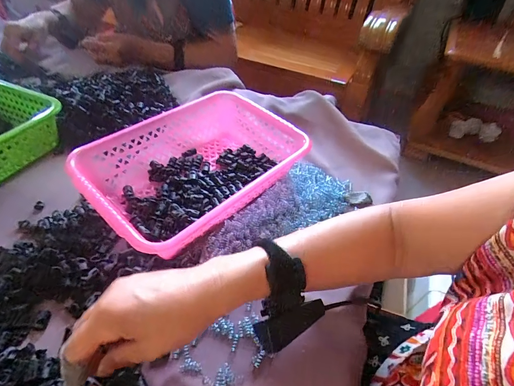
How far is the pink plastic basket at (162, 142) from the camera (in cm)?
45.8
